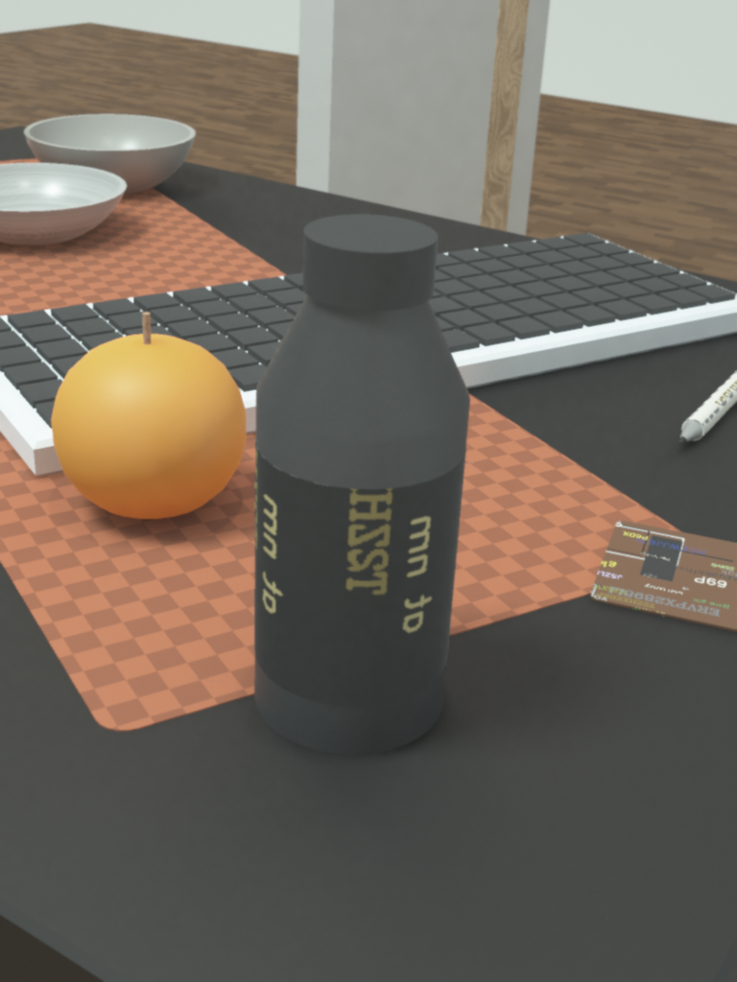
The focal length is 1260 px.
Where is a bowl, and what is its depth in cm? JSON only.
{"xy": [114, 135], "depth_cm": 82.8}
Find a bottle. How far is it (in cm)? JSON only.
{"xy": [358, 494], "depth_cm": 28.3}
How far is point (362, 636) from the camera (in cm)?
30.1
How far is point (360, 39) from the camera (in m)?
1.56
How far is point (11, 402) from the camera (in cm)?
46.5
